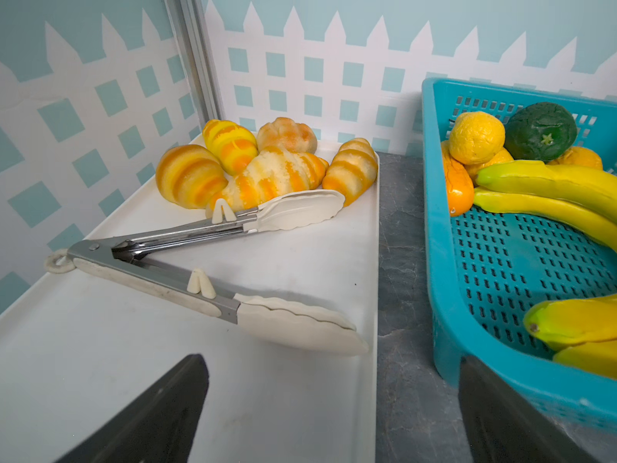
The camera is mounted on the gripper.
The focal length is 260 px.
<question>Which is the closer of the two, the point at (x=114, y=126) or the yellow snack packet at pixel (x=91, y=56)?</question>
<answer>I can't tell, because I don't see any yellow snack packet.</answer>
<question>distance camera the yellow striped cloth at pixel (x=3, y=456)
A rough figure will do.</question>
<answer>I don't see a yellow striped cloth.</answer>
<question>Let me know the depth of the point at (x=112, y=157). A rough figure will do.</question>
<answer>About 32 cm from the camera.</answer>
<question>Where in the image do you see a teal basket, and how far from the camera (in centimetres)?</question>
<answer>(x=437, y=240), 13 cm</answer>
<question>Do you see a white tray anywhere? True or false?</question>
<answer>True.</answer>
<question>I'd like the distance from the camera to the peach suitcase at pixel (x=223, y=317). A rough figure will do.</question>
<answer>This photo doesn't show any peach suitcase.</answer>
